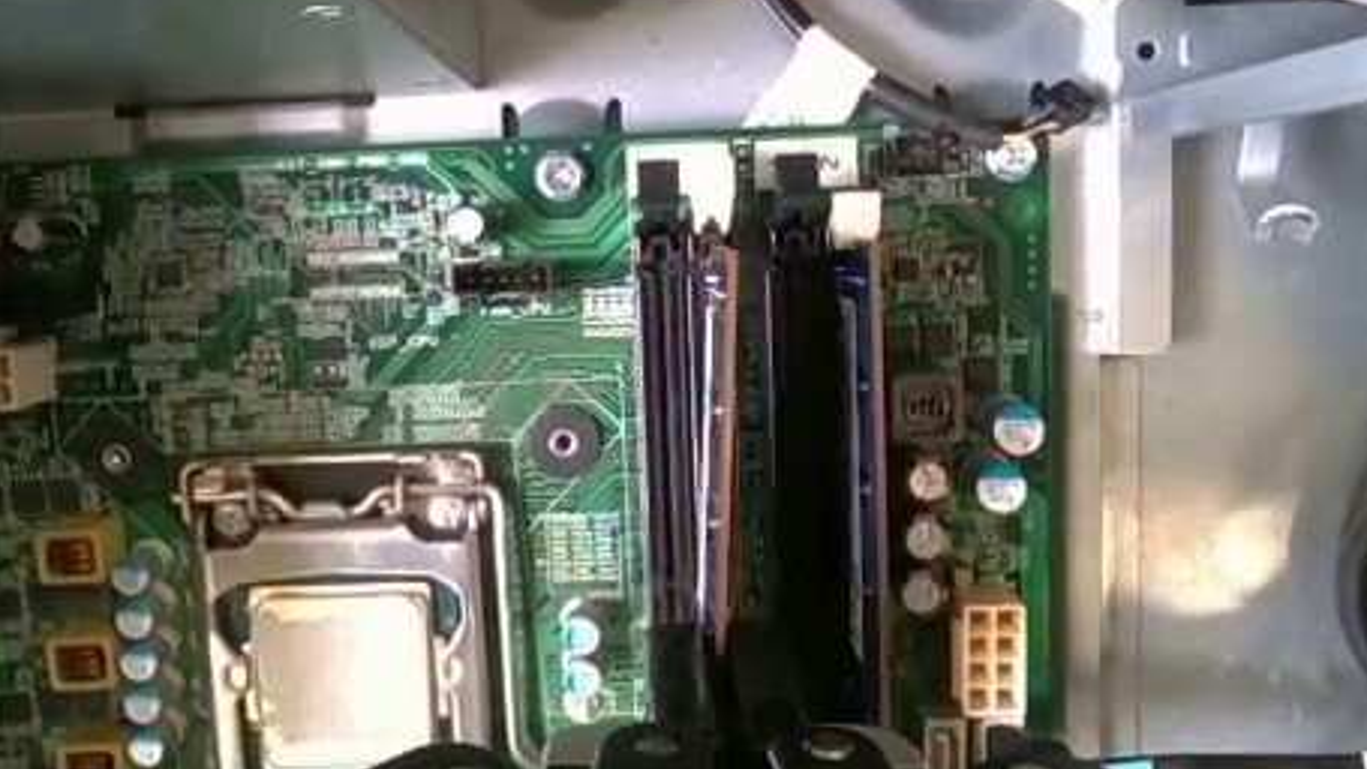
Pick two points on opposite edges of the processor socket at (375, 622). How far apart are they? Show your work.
Physical size ≈ 5.0 cm
Opposite edges: (207, 646), (505, 604)
Size in pixels = √((505 − 207)² + (646 − 604)²) = 301 px
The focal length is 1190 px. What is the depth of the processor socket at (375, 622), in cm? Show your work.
Distance from the camera = focal length × physical size ÷ size in pixels = 1190 × 5.0 ÷ 301 = 19.8 cm
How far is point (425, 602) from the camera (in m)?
0.20
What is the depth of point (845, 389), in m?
0.17
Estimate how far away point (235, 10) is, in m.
0.12
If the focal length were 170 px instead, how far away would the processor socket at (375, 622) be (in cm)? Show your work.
Distance from the camera = focal length × physical size ÷ size in pixels = 170 × 5.0 ÷ 301 = 2.8 cm
